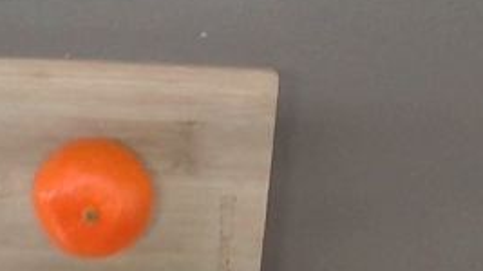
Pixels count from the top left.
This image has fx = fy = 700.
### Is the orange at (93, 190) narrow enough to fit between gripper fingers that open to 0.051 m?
no

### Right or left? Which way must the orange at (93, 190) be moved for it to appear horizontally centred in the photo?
right

